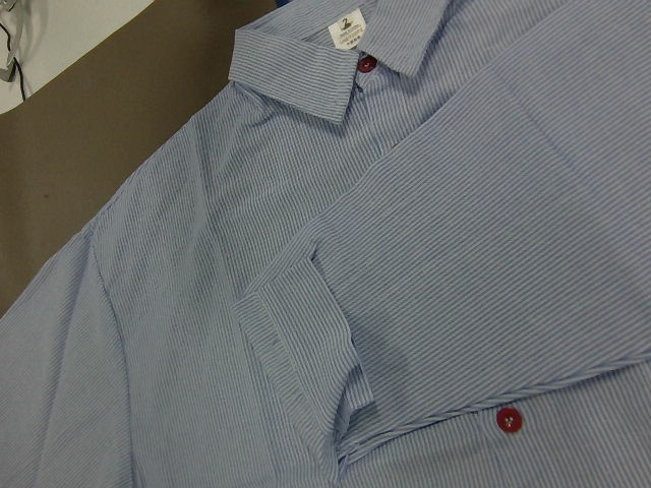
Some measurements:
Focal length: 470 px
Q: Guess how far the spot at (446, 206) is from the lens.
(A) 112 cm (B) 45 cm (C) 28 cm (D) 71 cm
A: (C)
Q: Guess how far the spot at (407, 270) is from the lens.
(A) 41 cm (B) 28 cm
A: (B)
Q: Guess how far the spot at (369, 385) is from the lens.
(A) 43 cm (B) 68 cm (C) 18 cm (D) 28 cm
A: (D)
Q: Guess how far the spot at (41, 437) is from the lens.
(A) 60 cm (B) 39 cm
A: (B)
